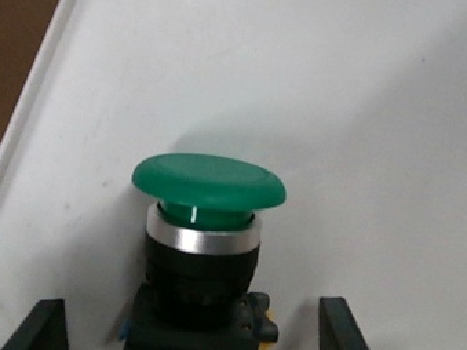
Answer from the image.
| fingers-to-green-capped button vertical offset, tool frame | Up: 5 cm. |
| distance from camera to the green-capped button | 13 cm. |
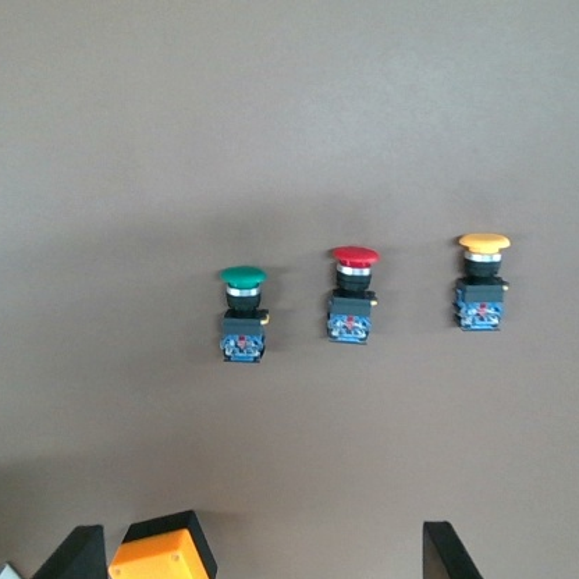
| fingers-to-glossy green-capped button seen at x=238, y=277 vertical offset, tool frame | Up: 7 cm. |
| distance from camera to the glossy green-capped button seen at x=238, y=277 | 44 cm. |
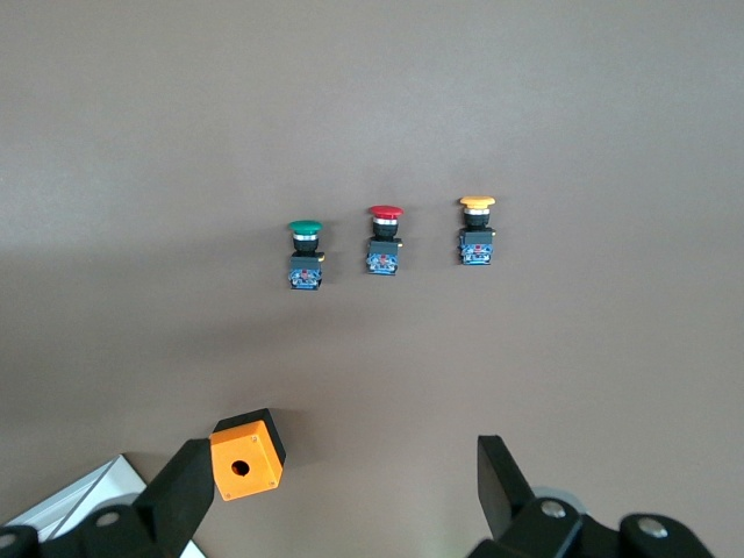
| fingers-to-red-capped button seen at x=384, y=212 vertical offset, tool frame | Up: 10 cm. |
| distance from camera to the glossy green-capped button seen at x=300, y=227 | 51 cm. |
